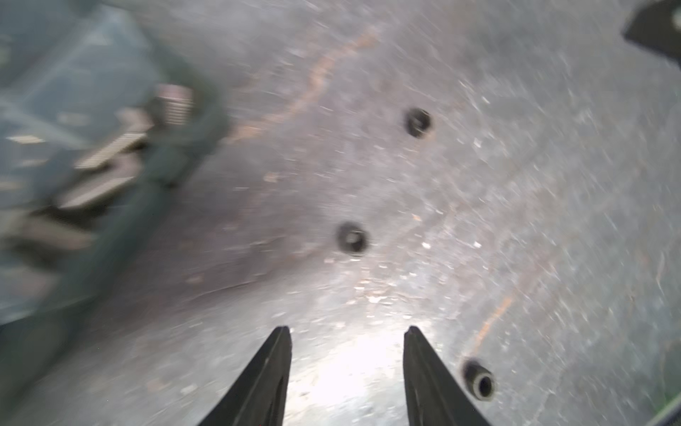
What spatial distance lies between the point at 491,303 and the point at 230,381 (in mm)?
224

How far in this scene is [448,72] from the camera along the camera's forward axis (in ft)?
0.80

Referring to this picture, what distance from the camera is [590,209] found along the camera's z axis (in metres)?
0.26

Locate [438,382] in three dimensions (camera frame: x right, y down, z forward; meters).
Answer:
(0.026, 0.046, 0.066)

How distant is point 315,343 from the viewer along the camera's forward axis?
0.18 meters

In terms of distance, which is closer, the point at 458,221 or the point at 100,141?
the point at 100,141

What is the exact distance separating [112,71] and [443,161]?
0.26 m

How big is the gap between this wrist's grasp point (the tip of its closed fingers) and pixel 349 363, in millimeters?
113

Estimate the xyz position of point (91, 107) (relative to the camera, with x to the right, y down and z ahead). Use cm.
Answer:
(-15.6, -5.7, 14.6)

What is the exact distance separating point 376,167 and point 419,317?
127 millimetres

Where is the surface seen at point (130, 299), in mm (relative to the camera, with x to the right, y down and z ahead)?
(-147, 60, 162)

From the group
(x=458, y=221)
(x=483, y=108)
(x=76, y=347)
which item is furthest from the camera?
(x=483, y=108)

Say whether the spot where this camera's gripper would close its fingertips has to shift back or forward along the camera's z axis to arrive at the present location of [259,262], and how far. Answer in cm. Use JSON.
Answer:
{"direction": "forward", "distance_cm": 8.8}

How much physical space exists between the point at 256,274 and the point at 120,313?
3.51 inches

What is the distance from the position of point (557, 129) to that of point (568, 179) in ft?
0.18

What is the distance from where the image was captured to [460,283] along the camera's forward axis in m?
0.21

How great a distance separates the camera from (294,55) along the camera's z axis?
0.21m

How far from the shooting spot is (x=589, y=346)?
23.6cm

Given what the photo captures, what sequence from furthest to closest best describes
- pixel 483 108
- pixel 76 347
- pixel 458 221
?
pixel 483 108 → pixel 458 221 → pixel 76 347

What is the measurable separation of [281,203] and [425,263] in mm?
133

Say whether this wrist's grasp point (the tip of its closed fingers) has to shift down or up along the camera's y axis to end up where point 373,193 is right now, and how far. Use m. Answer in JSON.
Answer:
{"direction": "up", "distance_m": 0.061}

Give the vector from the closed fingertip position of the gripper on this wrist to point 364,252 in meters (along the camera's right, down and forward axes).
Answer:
(0.017, -0.014, 0.106)

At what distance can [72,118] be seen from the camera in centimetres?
14.0

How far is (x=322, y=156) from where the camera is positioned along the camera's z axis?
0.20 meters

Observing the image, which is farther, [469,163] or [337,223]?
[469,163]

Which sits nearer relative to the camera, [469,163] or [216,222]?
[216,222]

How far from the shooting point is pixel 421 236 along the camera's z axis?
214mm
